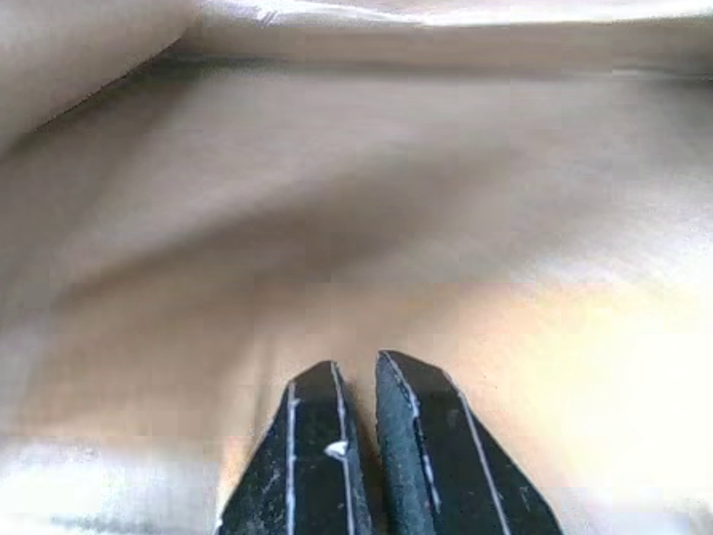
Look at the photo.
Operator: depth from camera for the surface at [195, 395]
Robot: Estimated at 3.8 inches.
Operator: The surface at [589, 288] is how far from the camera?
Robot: Roughly 4.5 inches.
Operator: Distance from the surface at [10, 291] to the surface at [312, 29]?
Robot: Close to 3.1 inches.
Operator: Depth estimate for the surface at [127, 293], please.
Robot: Its depth is about 4.0 inches.
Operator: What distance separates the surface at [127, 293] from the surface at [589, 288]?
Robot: Approximately 3.1 inches.
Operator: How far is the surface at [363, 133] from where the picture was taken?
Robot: I'd estimate 5.0 inches.
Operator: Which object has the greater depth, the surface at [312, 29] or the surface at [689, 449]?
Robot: Looks like the surface at [312, 29].
